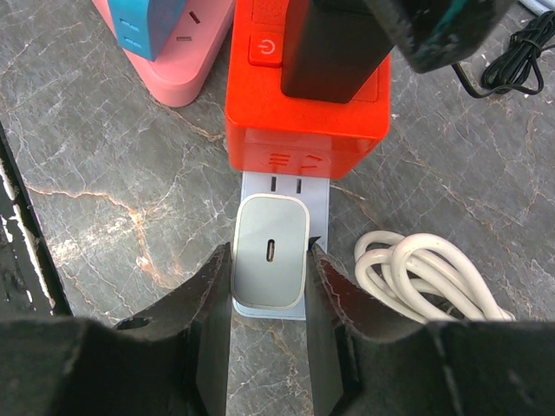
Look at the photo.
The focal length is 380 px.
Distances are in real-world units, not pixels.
Operator: How far does the point at x=337, y=376 sit from the point at x=92, y=125?
Robot: I'd say 20.4 cm.
Operator: At what distance from the camera does the point at x=92, y=125 appear?
Robot: Its depth is about 21.2 cm.
Operator: From the camera, how far is the point at x=143, y=321?
Robot: Approximately 7.4 cm.
Operator: For my depth test, please say which of the point at x=54, y=115 and the point at x=487, y=298 is the farther object.
Robot: The point at x=54, y=115, I'd say.
Operator: From the camera, how far is the point at x=268, y=319?
Robot: Looks like 20.0 cm.
